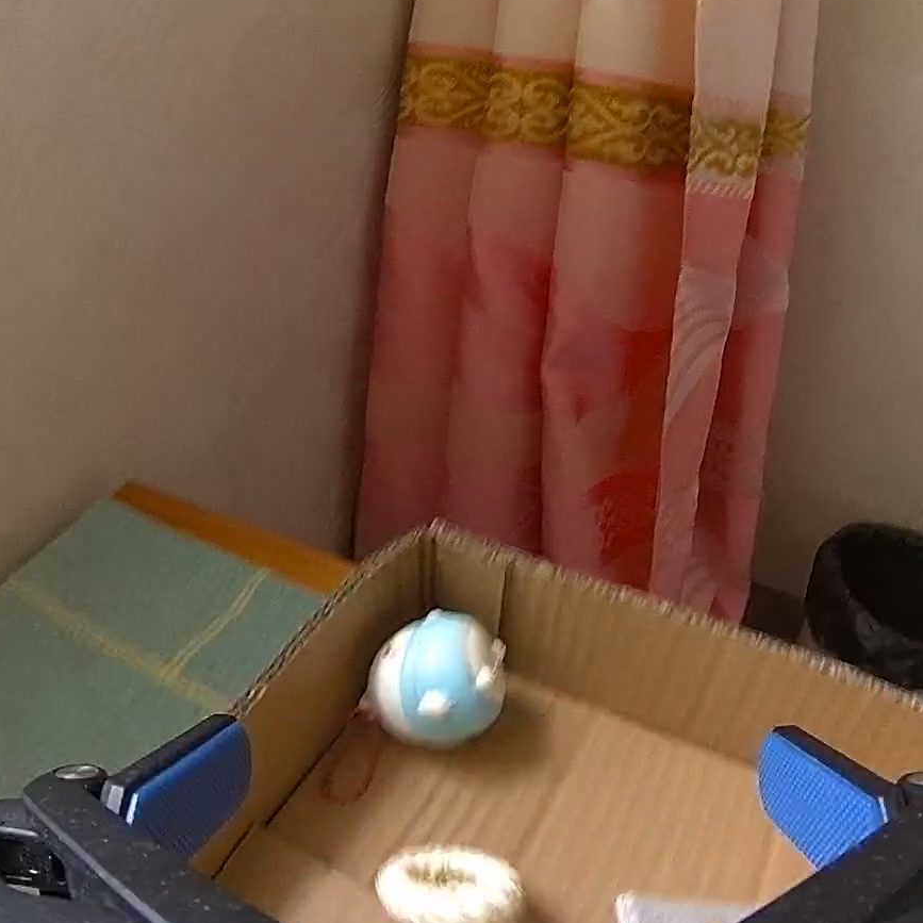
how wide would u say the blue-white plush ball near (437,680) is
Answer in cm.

4.8 centimetres

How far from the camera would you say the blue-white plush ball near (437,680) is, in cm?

26.9 centimetres

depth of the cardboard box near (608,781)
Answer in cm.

29.4 centimetres

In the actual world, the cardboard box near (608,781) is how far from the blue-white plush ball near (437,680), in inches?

3.2 inches

